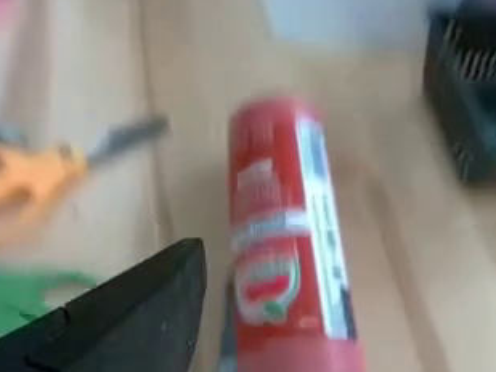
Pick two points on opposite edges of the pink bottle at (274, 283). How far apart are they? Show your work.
Physical size ≈ 4.5 cm
Edges: (235, 285), (346, 280)
Apparent size = √((346 - 235)² + (285 - 280)²) = 111 px
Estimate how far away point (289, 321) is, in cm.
19.5
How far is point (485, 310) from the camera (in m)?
0.266
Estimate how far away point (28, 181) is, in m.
0.252
